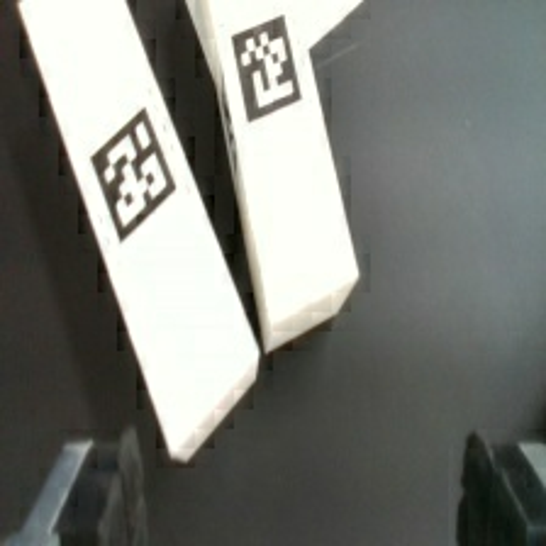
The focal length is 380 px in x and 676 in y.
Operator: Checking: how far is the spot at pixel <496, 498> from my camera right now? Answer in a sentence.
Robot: Measured from the camera, the spot at pixel <496, 498> is 7.2 cm away.
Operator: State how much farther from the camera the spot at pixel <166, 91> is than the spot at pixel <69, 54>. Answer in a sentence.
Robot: The distance from the camera to the spot at pixel <166, 91> minus the distance to the spot at pixel <69, 54> comes out to 3.3 cm.
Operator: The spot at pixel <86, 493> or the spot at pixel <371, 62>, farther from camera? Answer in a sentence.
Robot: From the camera's viewpoint, the farther of the spot at pixel <86, 493> and the spot at pixel <371, 62> is the spot at pixel <371, 62>.
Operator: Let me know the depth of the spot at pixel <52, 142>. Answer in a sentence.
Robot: The depth at the spot at pixel <52, 142> is 15.7 cm.
